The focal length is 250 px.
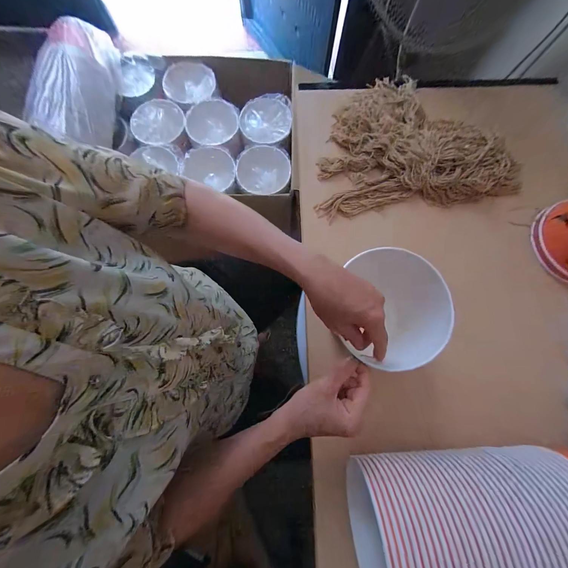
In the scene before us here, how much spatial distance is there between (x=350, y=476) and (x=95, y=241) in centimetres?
50.1

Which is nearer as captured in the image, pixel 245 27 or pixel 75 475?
pixel 75 475

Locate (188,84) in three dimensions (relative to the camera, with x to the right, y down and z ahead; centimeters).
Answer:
(-31.5, -66.3, 83.2)

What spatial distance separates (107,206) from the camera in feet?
0.761

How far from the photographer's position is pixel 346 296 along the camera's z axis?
0.270 meters

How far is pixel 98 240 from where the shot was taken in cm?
22.0

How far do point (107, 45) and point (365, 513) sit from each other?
1.323 meters

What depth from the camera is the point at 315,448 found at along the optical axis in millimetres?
643

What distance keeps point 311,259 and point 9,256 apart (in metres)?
0.240

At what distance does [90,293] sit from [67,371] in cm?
5.7

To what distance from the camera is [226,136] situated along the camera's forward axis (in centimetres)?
76.9

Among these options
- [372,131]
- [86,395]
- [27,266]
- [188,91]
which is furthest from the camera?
[188,91]

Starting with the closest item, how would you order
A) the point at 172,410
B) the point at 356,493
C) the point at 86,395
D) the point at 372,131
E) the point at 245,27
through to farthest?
the point at 86,395 → the point at 172,410 → the point at 356,493 → the point at 372,131 → the point at 245,27

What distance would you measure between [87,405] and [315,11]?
1539 millimetres

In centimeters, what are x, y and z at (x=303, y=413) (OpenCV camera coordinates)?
(2.4, 15.6, 29.8)

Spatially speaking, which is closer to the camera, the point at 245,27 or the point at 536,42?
the point at 536,42

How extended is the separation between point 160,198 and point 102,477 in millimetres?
264

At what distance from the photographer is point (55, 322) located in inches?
6.66

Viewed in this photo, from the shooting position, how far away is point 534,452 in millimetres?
354

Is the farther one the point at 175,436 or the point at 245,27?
the point at 245,27

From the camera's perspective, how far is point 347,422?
0.283 m

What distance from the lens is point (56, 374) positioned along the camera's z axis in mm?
171

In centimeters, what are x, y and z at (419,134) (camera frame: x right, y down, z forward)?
(27.1, -29.8, 49.5)
